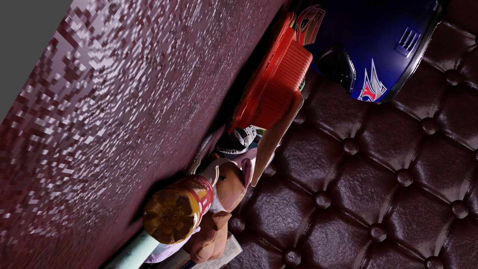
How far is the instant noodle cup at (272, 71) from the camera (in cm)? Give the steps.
Endpoints: (291, 13), (230, 132)
Actual span ≈ 21.9 cm
Span in pixels = √((291 − 230)² + (132 − 13)²) = 134 px
Focal length ≈ 340 px
Depth = focal length × actual span / span in pixels = 340 × 21.9 / 134 = 55.6 cm
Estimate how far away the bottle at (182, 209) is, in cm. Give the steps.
Endpoints: (199, 174), (154, 238)
Actual span ≈ 9.8 cm
Span in pixels = √((199 − 154)² + (238 − 174)²) = 78 px
Depth = focal length × actual span / span in pixels = 340 × 9.8 / 78 = 42.7 cm
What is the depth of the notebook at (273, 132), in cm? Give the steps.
Endpoints: (301, 95), (250, 185)
Actual span ≈ 17.4 cm
Span in pixels = √((301 − 250)² + (185 − 95)²) = 103 px
Depth = focal length × actual span / span in pixels = 340 × 17.4 / 103 = 57.4 cm
